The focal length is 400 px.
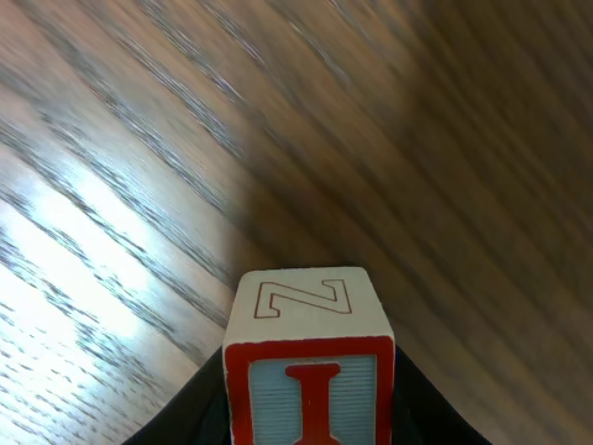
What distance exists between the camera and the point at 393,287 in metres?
0.103

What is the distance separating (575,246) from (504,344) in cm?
3.3

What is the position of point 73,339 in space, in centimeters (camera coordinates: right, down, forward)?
(-5.5, 2.9, 10.0)

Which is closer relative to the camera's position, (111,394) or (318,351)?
(318,351)

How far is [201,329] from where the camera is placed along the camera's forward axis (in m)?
0.102

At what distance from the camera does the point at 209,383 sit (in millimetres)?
72

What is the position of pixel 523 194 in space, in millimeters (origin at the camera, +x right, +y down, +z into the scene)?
(57, -7, 99)

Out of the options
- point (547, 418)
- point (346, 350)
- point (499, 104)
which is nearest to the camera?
point (346, 350)

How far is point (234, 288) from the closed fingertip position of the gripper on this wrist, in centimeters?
2.5

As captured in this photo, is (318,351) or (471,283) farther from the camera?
(471,283)

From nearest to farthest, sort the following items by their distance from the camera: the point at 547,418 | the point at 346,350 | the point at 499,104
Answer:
the point at 346,350, the point at 499,104, the point at 547,418

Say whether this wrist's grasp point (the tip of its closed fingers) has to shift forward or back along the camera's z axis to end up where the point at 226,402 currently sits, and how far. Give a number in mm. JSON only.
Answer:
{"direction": "back", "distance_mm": 19}

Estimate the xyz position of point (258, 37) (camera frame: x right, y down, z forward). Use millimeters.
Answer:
(-8, -39, 84)

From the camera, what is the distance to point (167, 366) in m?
0.104

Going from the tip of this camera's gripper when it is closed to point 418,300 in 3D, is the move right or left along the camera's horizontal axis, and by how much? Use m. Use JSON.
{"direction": "right", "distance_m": 0.031}

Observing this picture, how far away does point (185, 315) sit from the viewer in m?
0.101

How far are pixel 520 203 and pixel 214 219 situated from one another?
76mm

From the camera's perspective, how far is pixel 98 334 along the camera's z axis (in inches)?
3.94

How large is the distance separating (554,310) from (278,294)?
0.081 metres

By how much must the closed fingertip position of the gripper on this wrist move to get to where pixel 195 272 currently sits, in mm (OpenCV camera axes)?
(-26, -22, 2)

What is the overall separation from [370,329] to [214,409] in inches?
1.17

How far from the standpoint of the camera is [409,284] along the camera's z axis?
104 mm

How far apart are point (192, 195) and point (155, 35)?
34 millimetres

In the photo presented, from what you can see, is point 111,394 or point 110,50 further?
point 111,394

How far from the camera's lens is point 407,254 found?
0.101 meters

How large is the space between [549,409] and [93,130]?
148 millimetres

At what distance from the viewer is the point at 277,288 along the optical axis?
0.289 feet
